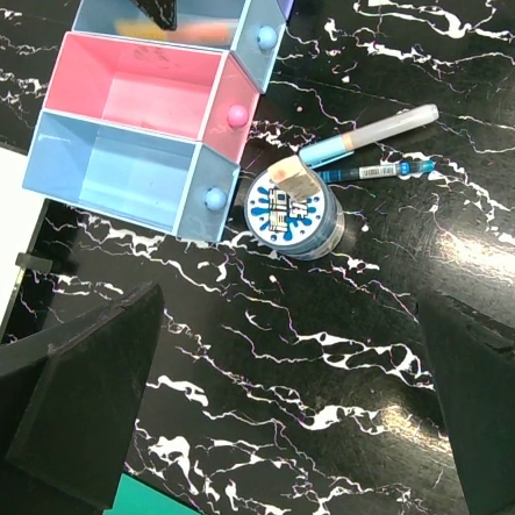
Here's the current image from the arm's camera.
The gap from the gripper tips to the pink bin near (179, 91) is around 355 millimetres.
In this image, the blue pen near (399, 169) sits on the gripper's right.
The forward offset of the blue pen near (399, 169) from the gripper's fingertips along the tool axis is 204 millimetres.
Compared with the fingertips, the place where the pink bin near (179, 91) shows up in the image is higher.
